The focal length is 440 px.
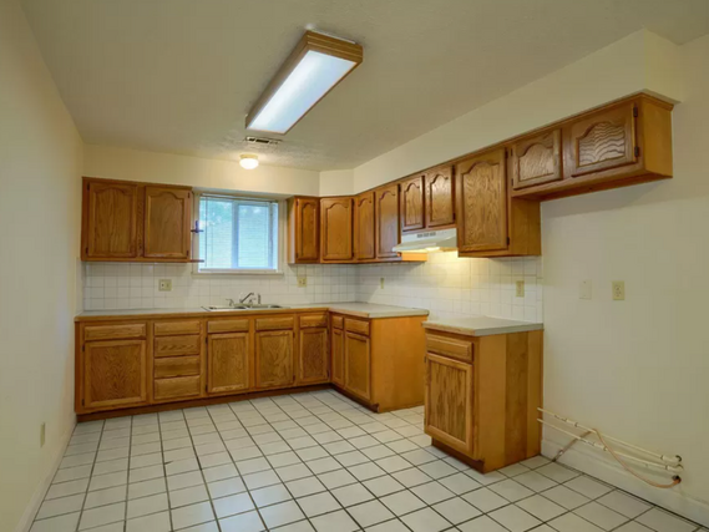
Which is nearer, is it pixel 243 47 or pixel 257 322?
pixel 243 47

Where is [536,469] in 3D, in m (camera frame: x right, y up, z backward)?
(1.15, -1.28, -2.72)

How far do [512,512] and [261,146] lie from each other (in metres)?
3.37

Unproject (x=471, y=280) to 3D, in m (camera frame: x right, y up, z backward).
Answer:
(0.96, -0.12, -3.56)

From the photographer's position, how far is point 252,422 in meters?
3.62

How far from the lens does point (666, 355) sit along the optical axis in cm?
226

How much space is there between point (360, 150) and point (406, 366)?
2055 mm

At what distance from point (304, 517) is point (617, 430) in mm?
1818

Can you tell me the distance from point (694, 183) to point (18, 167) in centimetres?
321

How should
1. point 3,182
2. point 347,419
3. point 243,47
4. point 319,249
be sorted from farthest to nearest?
point 319,249
point 347,419
point 243,47
point 3,182

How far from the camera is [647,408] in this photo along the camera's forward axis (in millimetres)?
2340

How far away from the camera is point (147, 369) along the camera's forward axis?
3.87 m

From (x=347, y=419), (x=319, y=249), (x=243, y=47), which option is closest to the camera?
(x=243, y=47)

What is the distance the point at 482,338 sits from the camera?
2.70 m

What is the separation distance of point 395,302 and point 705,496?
9.60 feet

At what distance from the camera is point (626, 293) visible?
2449 mm

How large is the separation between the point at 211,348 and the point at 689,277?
12.1 feet

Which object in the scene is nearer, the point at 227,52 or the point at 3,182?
the point at 3,182

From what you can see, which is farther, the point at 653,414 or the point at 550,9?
the point at 653,414

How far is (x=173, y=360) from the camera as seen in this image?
3983mm

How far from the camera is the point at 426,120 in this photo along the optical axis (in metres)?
3.33

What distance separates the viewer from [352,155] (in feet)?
14.0

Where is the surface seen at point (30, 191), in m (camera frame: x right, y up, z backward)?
(-1.59, 0.37, -2.18)
